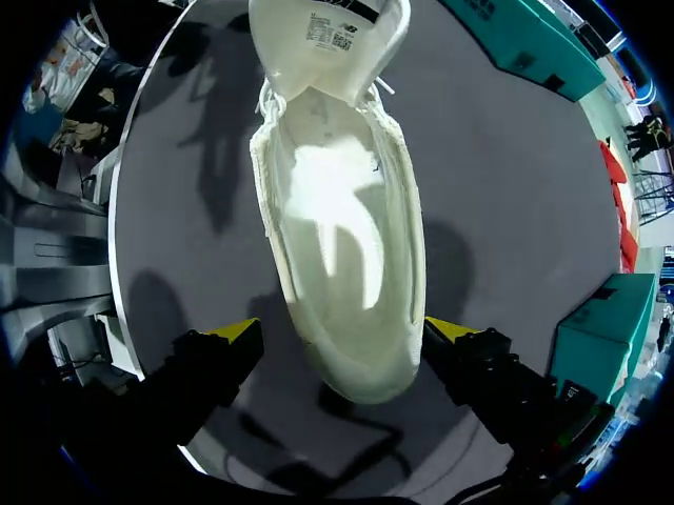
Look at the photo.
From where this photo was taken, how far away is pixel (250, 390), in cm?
18.7 centimeters
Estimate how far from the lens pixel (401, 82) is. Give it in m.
0.203 meters
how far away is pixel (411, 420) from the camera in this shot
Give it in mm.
184 millimeters
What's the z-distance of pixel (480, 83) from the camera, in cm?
20.4 centimeters
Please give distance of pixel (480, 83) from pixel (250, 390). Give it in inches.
18.8 inches
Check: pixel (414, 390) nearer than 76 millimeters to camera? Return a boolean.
false
